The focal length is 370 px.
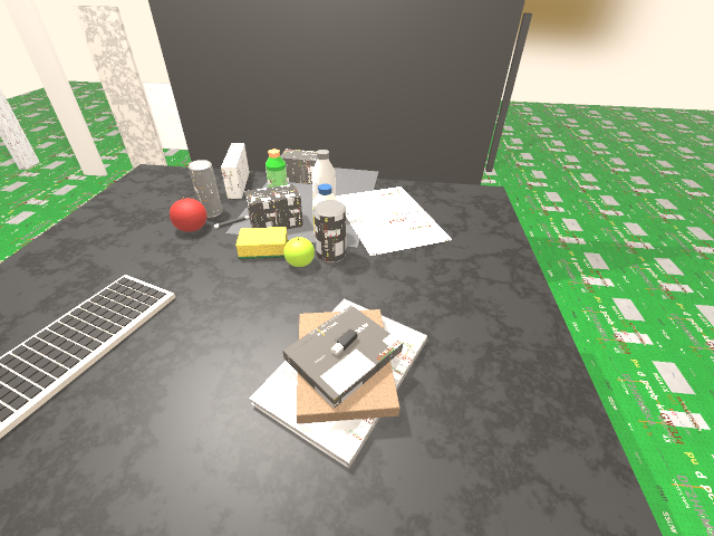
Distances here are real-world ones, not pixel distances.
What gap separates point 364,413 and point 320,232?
385mm

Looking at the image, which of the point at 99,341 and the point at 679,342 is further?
the point at 679,342

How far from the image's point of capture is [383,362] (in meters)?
0.543

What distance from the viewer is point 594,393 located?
0.566m

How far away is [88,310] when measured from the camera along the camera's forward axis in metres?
0.663

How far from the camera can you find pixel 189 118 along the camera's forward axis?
1419mm

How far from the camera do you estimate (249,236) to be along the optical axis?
0.816 meters

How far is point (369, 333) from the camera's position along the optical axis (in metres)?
0.576

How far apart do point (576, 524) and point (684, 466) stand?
1228 mm

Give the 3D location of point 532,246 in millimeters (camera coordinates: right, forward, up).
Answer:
(1063, 2251, 132)

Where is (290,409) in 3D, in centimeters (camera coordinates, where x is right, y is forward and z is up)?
(-9.3, 52.0, -19.7)

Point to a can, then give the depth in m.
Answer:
(330,230), 0.754 m

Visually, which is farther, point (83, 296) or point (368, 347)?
point (83, 296)

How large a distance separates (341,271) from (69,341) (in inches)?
19.09

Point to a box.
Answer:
[235, 171]

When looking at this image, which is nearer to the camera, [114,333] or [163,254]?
[114,333]

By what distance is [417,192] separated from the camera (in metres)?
1.079

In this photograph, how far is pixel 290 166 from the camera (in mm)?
1085

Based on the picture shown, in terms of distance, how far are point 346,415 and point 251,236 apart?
0.468m
